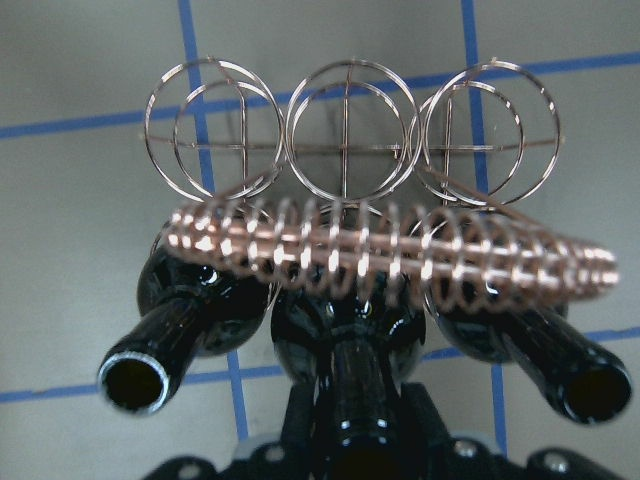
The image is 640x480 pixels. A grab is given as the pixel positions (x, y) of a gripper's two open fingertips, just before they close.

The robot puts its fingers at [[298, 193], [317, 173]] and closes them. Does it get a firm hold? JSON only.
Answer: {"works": true}

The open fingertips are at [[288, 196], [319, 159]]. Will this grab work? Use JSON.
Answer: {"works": true}

